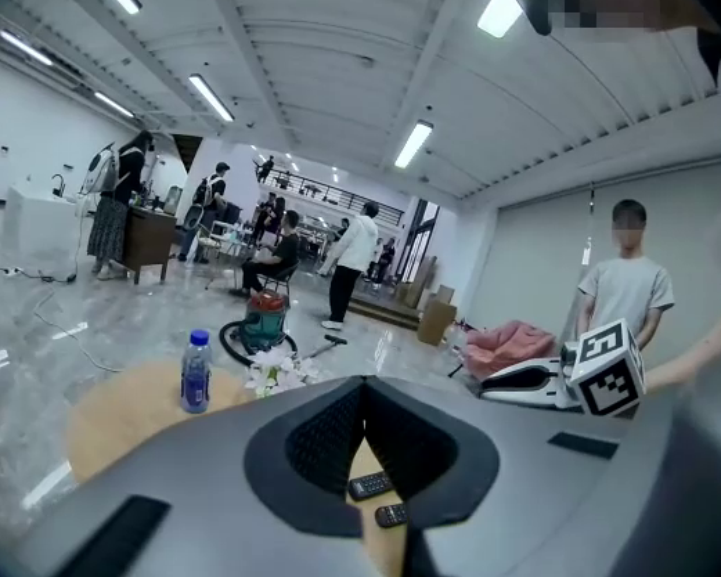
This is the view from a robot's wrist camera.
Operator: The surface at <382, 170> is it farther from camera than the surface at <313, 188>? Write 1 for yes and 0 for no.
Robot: 0
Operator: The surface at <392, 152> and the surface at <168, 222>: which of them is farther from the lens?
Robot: surface at <392, 152>
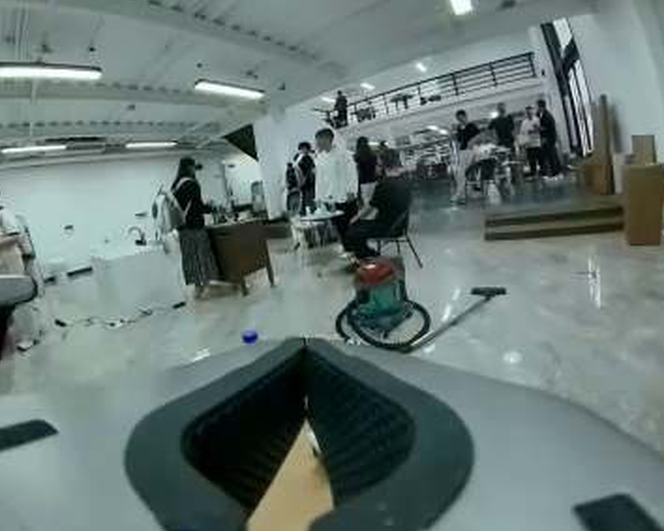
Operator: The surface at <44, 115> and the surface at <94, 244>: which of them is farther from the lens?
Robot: surface at <94, 244>
